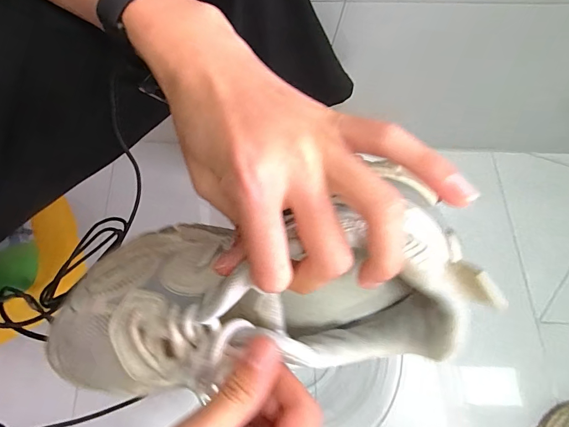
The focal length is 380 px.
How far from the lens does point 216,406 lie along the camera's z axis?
0.191 meters

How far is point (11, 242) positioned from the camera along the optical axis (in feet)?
1.586

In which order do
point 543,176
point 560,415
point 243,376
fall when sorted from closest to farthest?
point 243,376, point 560,415, point 543,176

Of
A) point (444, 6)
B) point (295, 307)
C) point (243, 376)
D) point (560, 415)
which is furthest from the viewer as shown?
point (560, 415)

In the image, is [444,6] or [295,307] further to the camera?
[444,6]

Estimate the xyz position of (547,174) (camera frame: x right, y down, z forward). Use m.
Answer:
(0.561, -0.093, 0.895)

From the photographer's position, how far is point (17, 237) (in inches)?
19.17

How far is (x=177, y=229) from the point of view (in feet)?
0.949

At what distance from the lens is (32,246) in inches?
19.54

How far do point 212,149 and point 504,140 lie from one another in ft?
2.807

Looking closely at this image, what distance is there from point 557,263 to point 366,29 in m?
0.631

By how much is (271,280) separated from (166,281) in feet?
0.292

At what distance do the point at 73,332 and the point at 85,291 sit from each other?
2.7 centimetres

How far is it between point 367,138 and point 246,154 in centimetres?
5.7

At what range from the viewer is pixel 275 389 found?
8.73 inches

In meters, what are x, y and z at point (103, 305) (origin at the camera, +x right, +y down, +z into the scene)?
(-0.120, 0.059, 0.244)

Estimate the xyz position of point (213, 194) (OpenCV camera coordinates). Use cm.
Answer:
(-3.7, -1.0, 19.0)

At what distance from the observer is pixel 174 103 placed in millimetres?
198

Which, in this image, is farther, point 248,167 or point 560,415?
point 560,415

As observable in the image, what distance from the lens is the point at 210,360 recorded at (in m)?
0.221

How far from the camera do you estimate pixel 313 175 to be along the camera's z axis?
16.8 centimetres

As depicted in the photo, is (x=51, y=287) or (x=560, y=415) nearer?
(x=51, y=287)
